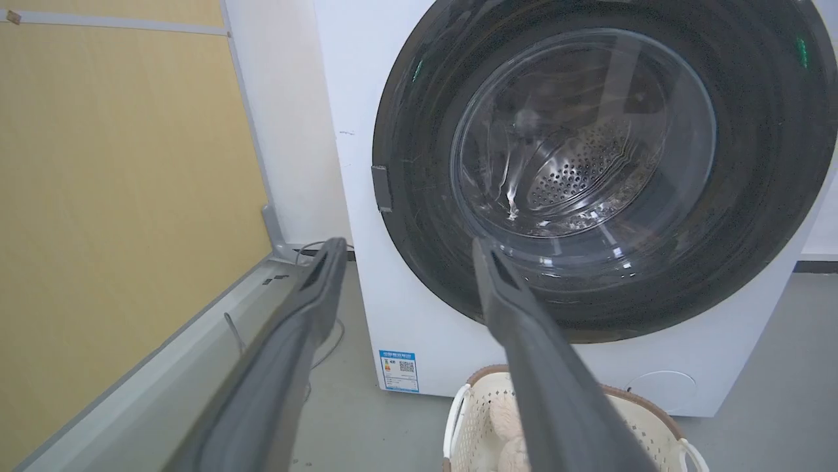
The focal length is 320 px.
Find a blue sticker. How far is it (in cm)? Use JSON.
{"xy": [397, 361], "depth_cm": 60.5}
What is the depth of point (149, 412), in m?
0.685
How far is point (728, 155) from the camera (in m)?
0.349
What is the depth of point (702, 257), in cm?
38.7
